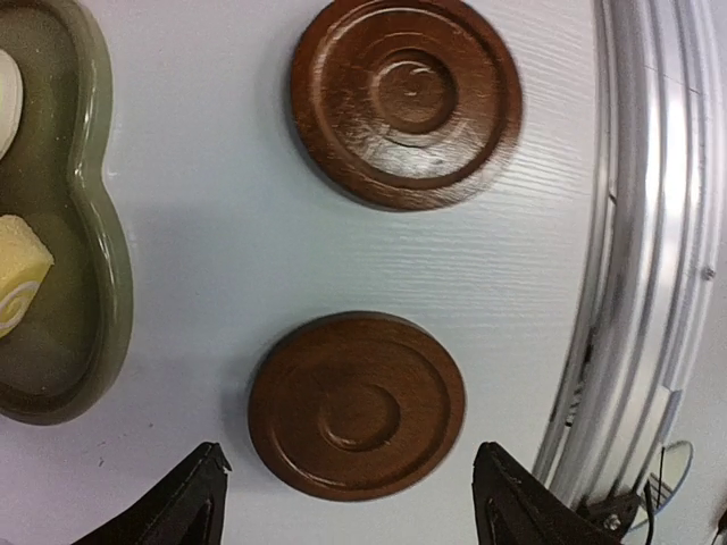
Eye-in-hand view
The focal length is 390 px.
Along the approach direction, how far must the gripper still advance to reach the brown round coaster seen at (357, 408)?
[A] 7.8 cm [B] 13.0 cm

A

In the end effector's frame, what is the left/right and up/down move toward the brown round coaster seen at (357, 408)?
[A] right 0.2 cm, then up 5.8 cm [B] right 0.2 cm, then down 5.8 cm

B

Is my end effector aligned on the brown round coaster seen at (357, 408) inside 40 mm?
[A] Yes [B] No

B

